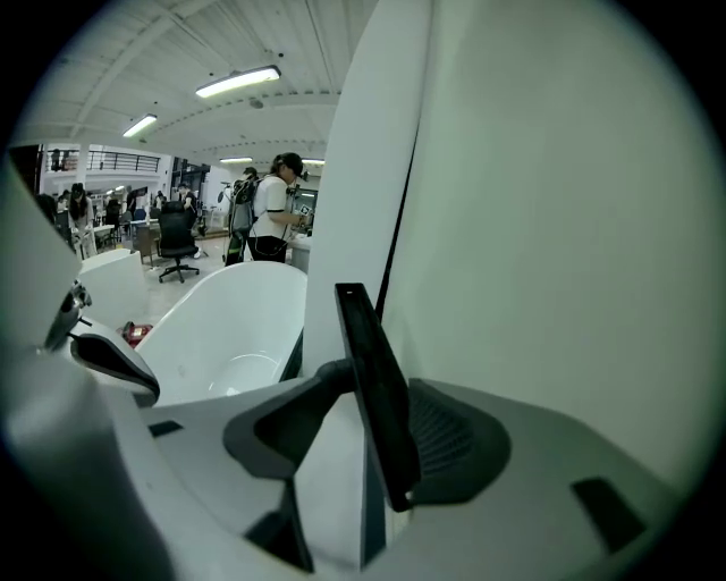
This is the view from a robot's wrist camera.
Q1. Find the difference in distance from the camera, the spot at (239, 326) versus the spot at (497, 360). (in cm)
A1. ~81.9 cm.

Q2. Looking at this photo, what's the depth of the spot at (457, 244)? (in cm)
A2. ~12.8 cm.

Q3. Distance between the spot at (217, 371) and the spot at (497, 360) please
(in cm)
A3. ~115.9 cm.

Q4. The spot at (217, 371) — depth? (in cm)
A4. ~71.5 cm.

